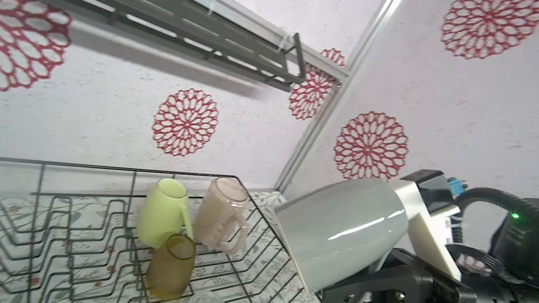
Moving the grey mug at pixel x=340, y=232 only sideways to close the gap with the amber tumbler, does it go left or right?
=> left
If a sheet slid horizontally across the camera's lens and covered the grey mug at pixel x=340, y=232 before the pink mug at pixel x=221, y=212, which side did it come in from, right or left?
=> right
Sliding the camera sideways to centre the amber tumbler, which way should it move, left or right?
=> left
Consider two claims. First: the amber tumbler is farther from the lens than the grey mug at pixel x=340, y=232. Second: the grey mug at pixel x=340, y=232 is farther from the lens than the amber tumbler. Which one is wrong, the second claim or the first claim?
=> the second claim
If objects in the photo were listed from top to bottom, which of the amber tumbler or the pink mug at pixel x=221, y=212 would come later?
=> the amber tumbler
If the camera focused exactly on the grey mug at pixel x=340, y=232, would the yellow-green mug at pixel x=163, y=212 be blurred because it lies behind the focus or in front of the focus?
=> behind the focus
